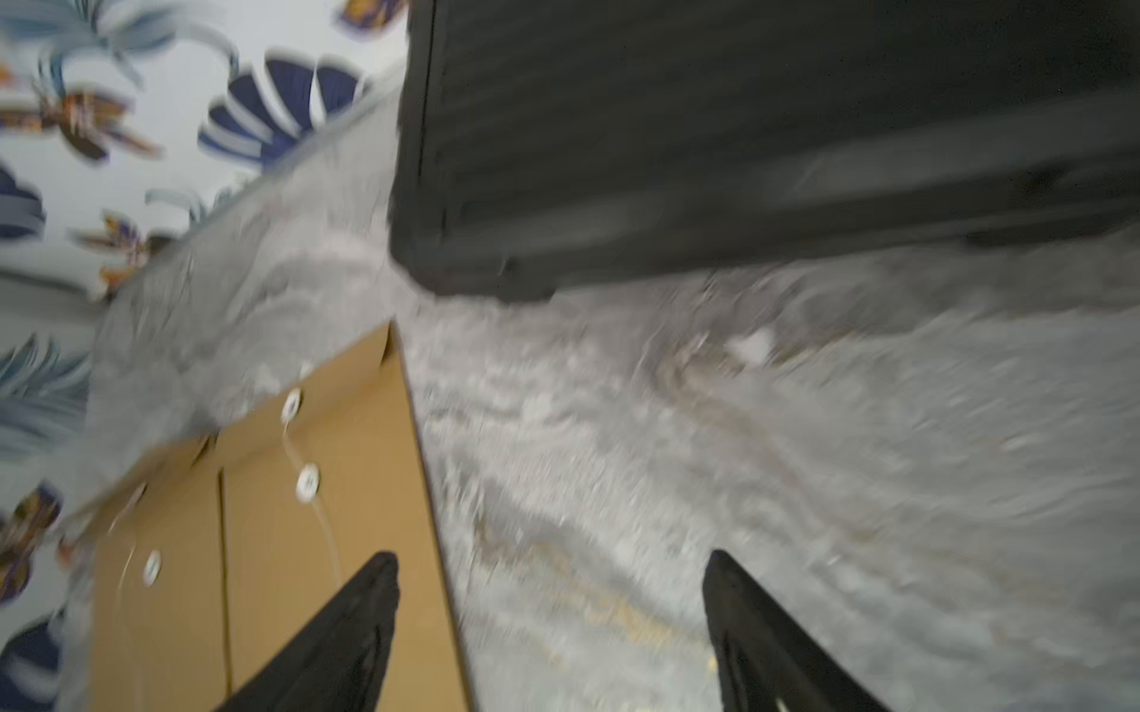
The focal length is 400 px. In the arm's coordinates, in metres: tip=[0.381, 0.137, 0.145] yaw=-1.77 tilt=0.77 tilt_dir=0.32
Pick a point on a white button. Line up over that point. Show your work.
White button: pixel (310, 476)
Where the gripper would land: (665, 494)
Gap right in the picture ≈ -0.296 m
Gap up in the picture ≈ -0.006 m (as if seen from straight overhead; perspective puts the point's pixel above the landing spot)
Picture right, in the arm's axes = (cos(yaw), sin(yaw)) = (cos(-1.77), sin(-1.77)) = (-0.198, -0.980)
Picture up, in the arm's axes = (-sin(yaw), cos(yaw)) = (0.980, -0.198)
Move = gap right · picture right + gap up · picture up = -0.296 · (-0.198, -0.980) + (-0.006) · (0.980, -0.198) = (0.053, 0.291) m
New position = tip + move = (0.381, 0.137) + (0.053, 0.291) = (0.434, 0.428) m
Length of the move = √(0.053² + 0.291²) = 0.296 m
Already lined up (within 0.02 m)? 0.296 ≥ 0.02, so no
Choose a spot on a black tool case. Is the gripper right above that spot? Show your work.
Black tool case: pixel (623, 139)
Where the gripper would land: (665, 494)
Gap right in the picture ≈ 0.001 m
Gap up in the picture ≈ 0.155 m
Picture right, in the arm's axes = (cos(yaw), sin(yaw)) = (cos(-1.77), sin(-1.77)) = (-0.198, -0.980)
Picture up, in the arm's axes = (-sin(yaw), cos(yaw)) = (0.980, -0.198)
Move = gap right · picture right + gap up · picture up = 0.001 · (-0.198, -0.980) + 0.155 · (0.980, -0.198) = (0.152, -0.032) m
New position = tip + move = (0.381, 0.137) + (0.152, -0.032) = (0.533, 0.105) m
Length of the move = √(0.152² + (-0.032)²) = 0.155 m
Lined up (within 0.02 m)? 0.155 ≥ 0.02, so no
